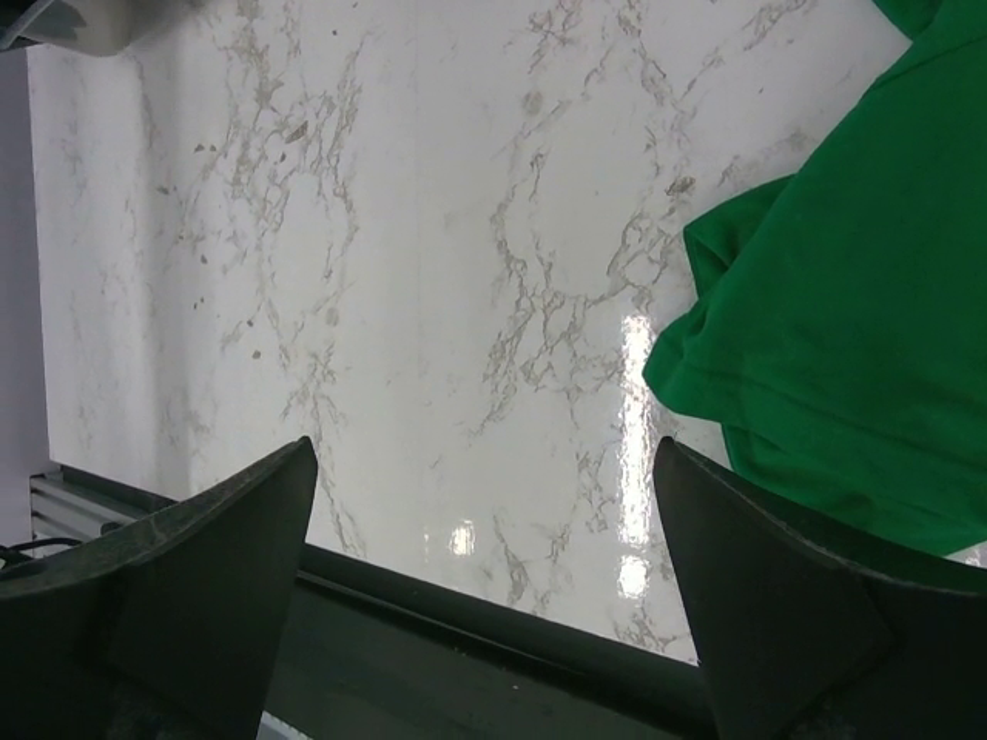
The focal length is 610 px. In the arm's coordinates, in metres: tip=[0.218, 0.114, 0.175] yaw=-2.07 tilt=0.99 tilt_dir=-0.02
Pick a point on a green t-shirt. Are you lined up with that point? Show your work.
Green t-shirt: pixel (830, 339)
Where the gripper would land if lowered vertically: (664, 410)
Offset right in the picture ≈ 0.062 m
Offset up in the picture ≈ 0.029 m
Picture right, in the arm's axes = (cos(yaw), sin(yaw)) = (cos(-2.07), sin(-2.07)) = (-0.479, -0.878)
Picture up, in the arm's axes = (-sin(yaw), cos(yaw)) = (0.878, -0.479)
Move = offset right · picture right + offset up · picture up = 0.062 · (-0.479, -0.878) + 0.029 · (0.878, -0.479) = (-0.004, -0.068) m
Target = tip + move = (0.218, 0.114) + (-0.004, -0.068) = (0.214, 0.046) m
Length of the move = √((-0.004)² + (-0.068)²) = 0.068 m
Lined up (within 0.02 m)? 0.068 ≥ 0.02, so no
